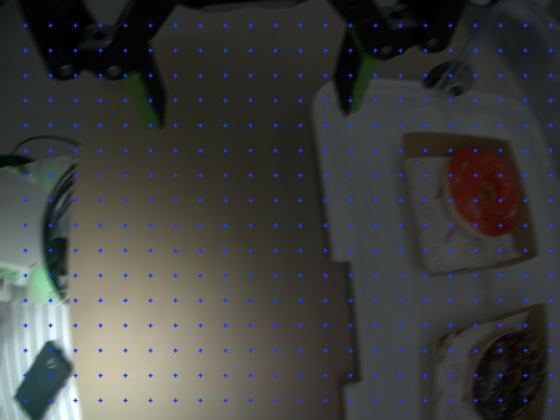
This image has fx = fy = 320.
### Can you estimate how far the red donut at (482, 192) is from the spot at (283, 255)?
roughly 203 mm

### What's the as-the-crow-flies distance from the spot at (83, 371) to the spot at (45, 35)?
About 288 mm apart.

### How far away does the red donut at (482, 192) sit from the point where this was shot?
Roughly 267 mm from the viewpoint.

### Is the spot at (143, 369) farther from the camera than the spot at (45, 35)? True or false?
true

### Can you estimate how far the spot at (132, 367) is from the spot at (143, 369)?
Best guess: 10 mm.

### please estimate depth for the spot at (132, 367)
Approximately 234 mm.

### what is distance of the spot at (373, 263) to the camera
Maybe 260 mm.

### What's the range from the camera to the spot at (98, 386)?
Roughly 225 mm.

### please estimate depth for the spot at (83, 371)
Approximately 228 mm.

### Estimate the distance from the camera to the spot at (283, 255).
I'd estimate 271 mm.

